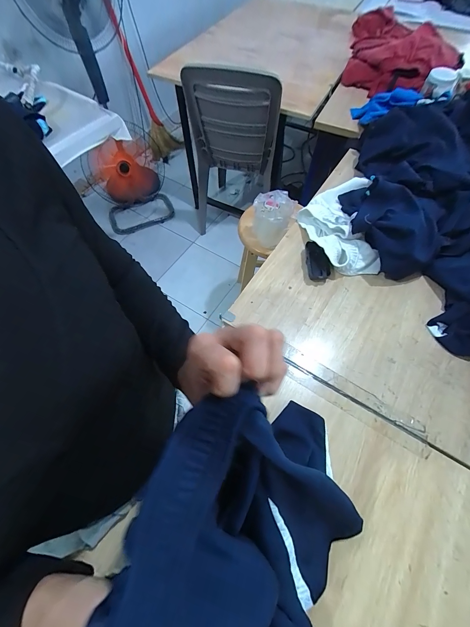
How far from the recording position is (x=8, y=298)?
6.68 inches

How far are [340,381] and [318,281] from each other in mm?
239

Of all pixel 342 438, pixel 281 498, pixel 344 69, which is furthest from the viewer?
pixel 344 69

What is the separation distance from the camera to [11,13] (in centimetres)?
117.8

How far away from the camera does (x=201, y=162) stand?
1.539m

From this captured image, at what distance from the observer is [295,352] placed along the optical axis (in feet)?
1.878

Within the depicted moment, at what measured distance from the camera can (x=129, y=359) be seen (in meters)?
0.309

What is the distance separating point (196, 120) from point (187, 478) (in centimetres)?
153.1

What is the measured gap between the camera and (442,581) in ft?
1.337

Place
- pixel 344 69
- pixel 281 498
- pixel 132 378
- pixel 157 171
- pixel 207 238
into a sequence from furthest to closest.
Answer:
pixel 157 171, pixel 207 238, pixel 344 69, pixel 132 378, pixel 281 498

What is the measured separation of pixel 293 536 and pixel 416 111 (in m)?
1.093

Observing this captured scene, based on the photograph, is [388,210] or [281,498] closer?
[281,498]

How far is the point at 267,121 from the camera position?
1.184 meters

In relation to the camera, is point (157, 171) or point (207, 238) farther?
point (157, 171)

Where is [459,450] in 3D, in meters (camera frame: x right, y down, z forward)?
(0.409, 0.249, 0.491)

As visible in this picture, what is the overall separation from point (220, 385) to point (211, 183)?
91.92 inches

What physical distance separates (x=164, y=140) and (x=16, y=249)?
103.92 inches

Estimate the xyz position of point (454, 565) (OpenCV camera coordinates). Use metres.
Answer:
(0.340, 0.390, 0.416)

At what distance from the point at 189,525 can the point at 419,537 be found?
46.8 centimetres

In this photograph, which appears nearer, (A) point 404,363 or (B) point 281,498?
(B) point 281,498

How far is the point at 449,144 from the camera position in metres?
0.748

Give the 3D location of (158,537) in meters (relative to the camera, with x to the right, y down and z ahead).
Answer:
(-0.047, 0.138, 0.166)

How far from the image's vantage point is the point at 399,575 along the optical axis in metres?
0.410
